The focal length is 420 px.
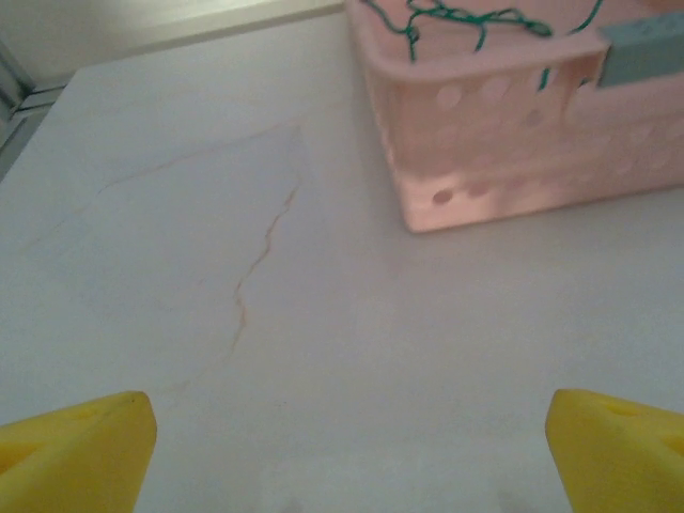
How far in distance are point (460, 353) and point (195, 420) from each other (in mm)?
101

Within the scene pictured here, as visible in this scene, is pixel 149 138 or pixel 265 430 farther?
pixel 149 138

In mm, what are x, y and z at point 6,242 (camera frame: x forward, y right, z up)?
(240, -194, 8)

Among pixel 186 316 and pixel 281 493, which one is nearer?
pixel 281 493

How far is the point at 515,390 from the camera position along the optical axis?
0.143 metres

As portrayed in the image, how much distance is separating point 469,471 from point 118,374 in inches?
5.54

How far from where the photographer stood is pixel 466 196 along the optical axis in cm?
17.0

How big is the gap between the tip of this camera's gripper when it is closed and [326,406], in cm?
6.0

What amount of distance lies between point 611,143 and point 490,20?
0.191 meters

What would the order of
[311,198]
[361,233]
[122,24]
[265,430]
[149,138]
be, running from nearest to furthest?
[265,430] < [361,233] < [311,198] < [149,138] < [122,24]

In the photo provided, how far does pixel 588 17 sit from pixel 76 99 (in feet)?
1.273

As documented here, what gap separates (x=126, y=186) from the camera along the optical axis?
25.4 centimetres

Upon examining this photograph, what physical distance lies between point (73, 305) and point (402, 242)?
16.0 centimetres

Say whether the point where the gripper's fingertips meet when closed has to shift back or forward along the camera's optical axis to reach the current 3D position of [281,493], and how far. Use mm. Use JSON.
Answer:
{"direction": "forward", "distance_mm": 41}

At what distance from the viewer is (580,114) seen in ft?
0.458

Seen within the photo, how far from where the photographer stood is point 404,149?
150mm

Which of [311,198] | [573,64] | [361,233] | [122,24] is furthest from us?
[122,24]

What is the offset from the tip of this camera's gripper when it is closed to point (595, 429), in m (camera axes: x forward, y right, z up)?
(-0.016, 0.046, 0.003)

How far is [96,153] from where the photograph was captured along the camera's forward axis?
28.4 cm

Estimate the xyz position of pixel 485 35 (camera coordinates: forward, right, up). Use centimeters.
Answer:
(28.5, 9.8, 15.1)

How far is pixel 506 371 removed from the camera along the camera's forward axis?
5.80 inches

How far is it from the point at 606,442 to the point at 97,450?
92 millimetres

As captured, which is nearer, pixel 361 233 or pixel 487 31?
pixel 361 233

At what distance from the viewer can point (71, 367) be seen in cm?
17.9

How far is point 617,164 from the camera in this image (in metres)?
0.164

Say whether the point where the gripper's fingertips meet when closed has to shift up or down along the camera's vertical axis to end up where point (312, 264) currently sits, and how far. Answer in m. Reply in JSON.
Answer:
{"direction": "up", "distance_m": 0.031}

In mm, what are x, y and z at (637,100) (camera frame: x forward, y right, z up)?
(137, 97, 51)
